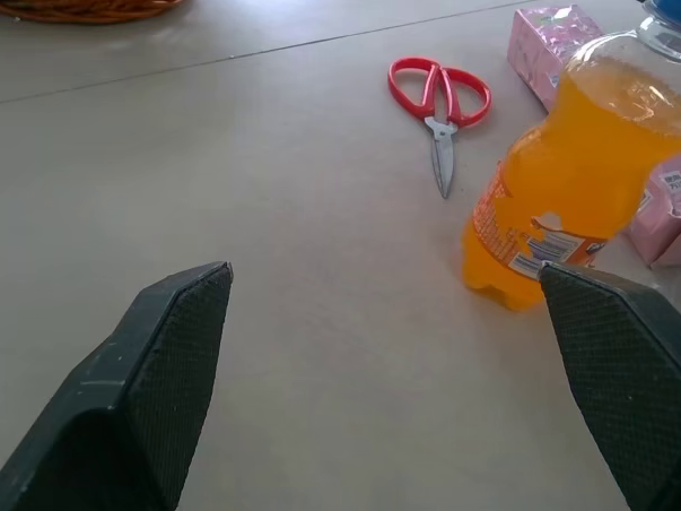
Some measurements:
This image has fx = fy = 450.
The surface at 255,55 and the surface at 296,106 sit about 7.6 cm from each other.
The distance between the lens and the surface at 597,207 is 17.2 cm.
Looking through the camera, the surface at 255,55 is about 35.7 cm away.
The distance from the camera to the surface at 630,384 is 6.9 cm.
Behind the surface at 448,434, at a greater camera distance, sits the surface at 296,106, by 13.7 cm.
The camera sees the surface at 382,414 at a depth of 18.3 cm.
